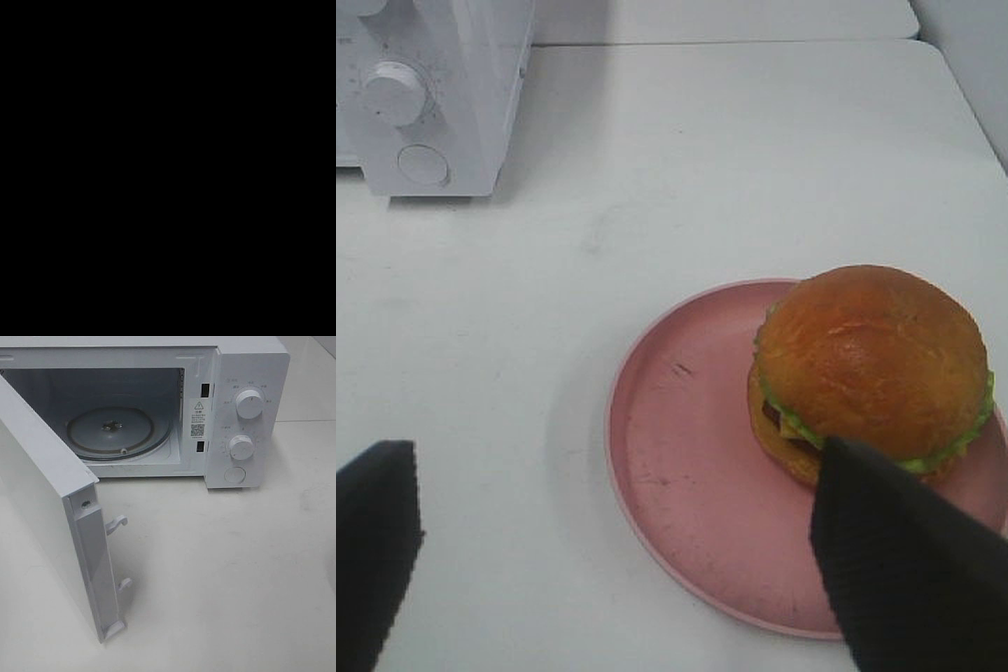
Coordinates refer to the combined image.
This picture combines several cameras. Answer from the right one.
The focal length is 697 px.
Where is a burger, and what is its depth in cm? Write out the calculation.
Location: (869, 370)
Edge pixels: (747, 379), (992, 373)
Apparent size = sqrt((992 - 747)^2 + (379 - 373)^2) = 245 px
Real size ≈ 11.5 cm
Depth = focal length * real size / apparent size = 697 * 11.5 / 245 = 32.7 cm
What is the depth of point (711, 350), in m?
0.427
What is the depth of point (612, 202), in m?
0.538
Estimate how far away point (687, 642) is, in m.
0.329
